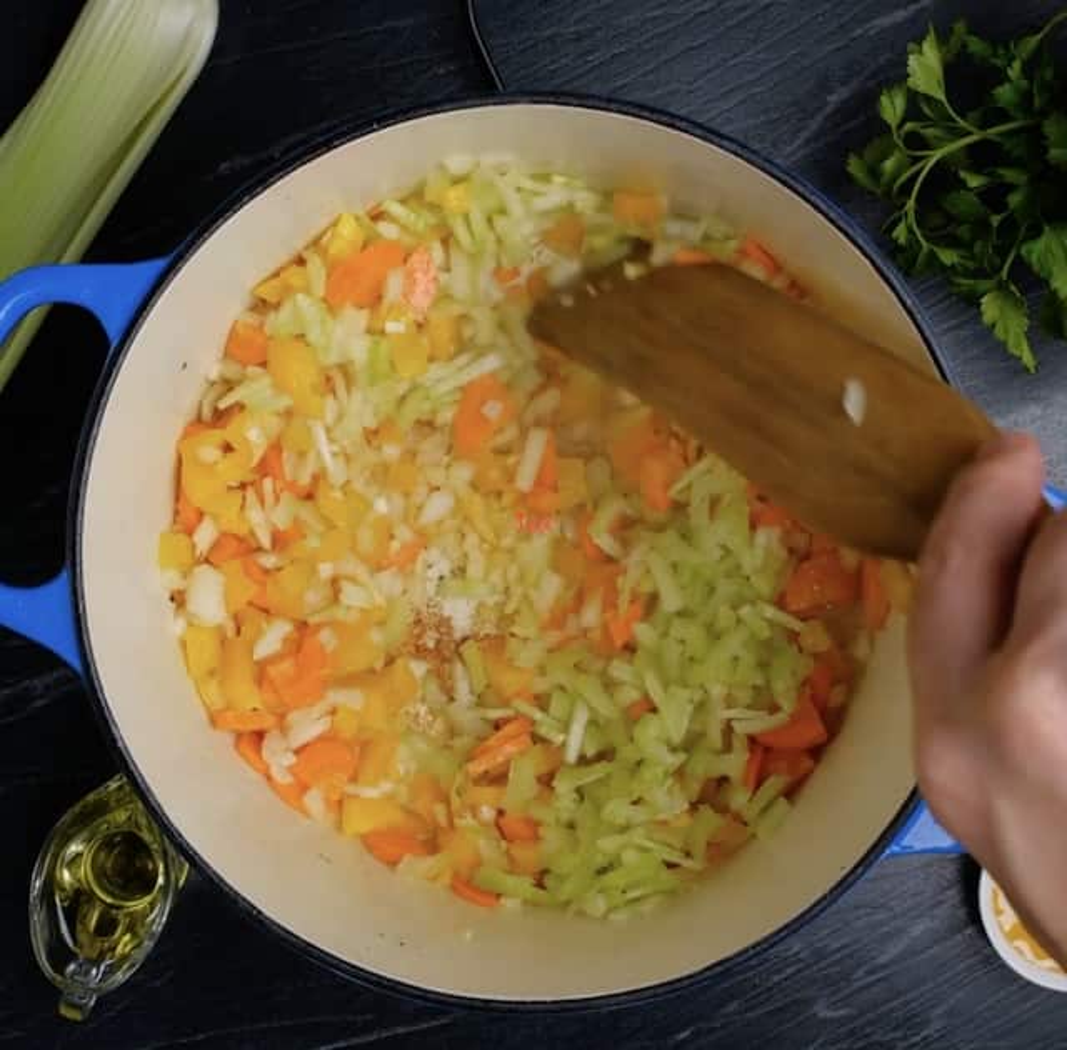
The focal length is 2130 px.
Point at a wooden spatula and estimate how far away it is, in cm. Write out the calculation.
Location: (779, 395)
Edge pixels: (569, 289), (946, 485)
Apparent size = sqrt((946 - 569)**2 + (485 - 289)**2) = 425 px
Actual size ~ 11.1 cm
Distance = focal length * actual size / apparent size = 2130 * 11.1 / 425 = 55.6 cm
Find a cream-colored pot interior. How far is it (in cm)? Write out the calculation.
Location: (320, 857)
Edge pixels: (367, 137), (527, 997)
Apparent size = sqrt((527 - 367)**2 + (997 - 137)**2) = 875 px
Actual size ~ 25.7 cm
Distance = focal length * actual size / apparent size = 2130 * 25.7 / 875 = 62.6 cm
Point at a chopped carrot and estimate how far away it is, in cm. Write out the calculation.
Location: (364, 274)
Edge pixels: (329, 304), (400, 244)
Apparent size = sqrt((400 - 329)**2 + (304 - 244)**2) = 93 px
Actual size ~ 2.8 cm
Distance = focal length * actual size / apparent size = 2130 * 2.8 / 93 = 64.1 cm
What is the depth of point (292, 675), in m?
0.655
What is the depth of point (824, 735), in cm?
64.7
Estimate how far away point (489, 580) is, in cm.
65.7
